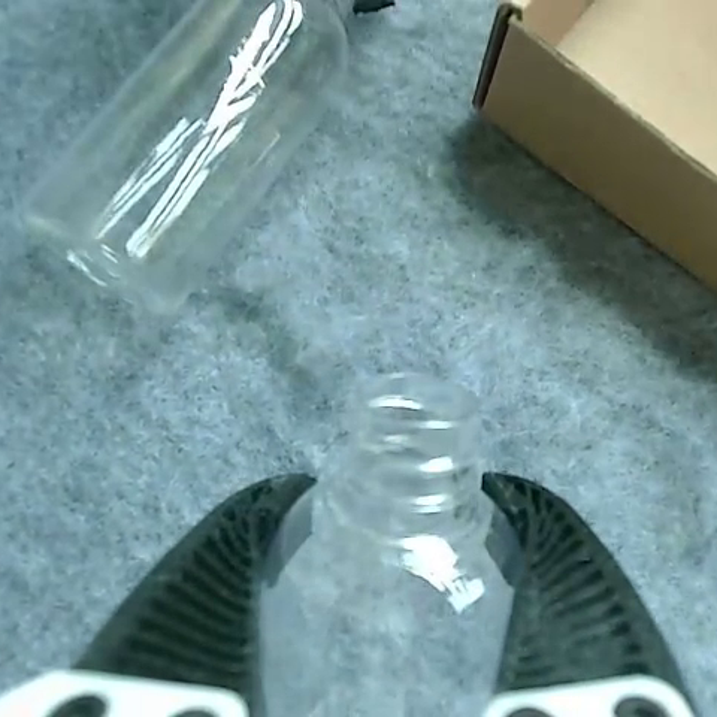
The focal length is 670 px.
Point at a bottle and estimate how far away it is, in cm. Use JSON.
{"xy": [147, 197], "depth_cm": 18.8}
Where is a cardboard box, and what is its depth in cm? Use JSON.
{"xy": [714, 120], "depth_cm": 21.4}
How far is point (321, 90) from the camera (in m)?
0.20
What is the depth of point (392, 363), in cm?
18.1
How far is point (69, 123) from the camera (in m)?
0.19
